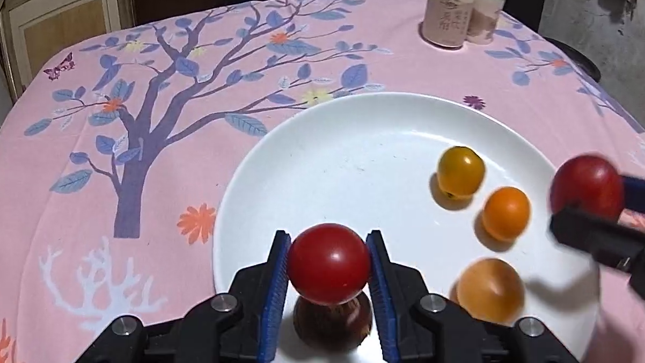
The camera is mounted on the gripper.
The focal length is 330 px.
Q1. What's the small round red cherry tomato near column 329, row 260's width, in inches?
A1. 1.1 in

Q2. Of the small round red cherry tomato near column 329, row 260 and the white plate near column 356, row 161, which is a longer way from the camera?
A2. the white plate

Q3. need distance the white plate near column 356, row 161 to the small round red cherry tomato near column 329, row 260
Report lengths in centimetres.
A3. 15.9 cm

